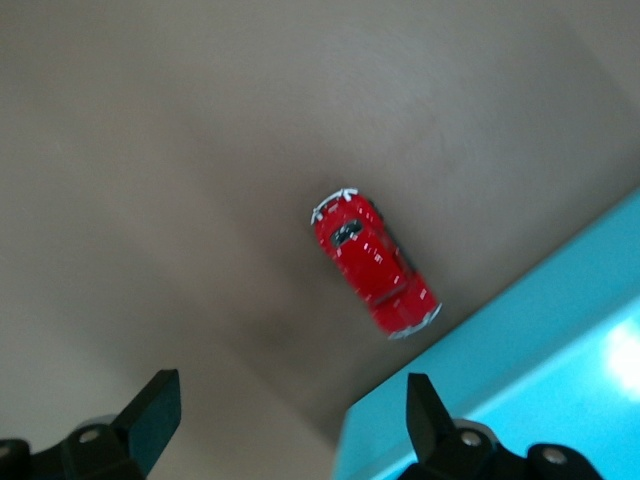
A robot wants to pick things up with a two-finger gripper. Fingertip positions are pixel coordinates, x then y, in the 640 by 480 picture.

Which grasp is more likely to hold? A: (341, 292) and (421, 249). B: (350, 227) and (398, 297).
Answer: A

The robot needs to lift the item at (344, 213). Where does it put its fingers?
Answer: [[339, 285], [412, 239]]

